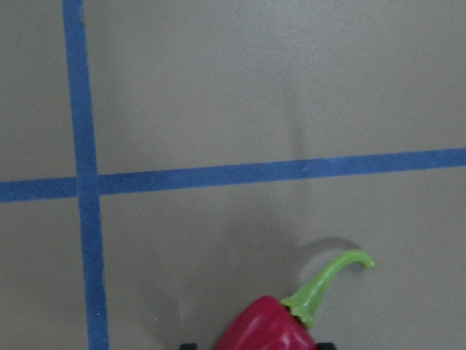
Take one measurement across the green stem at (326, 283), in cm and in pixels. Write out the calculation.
Physical span ≈ 4.8 cm
Endpoints: (294, 315), (361, 250)
Apparent span = √((361 - 294)² + (315 - 250)²) = 93 px
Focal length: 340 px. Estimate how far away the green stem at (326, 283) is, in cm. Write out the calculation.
Depth = focal length × physical span / apparent span = 340 × 4.8 / 93 = 17.5 cm
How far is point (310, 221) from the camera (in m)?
0.174
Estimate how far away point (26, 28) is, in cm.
16.4
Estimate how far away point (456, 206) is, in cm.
18.2
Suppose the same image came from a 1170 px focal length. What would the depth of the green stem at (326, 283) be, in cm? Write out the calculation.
Depth = focal length × physical span / apparent span = 1170 × 4.8 / 93 = 60.4 cm
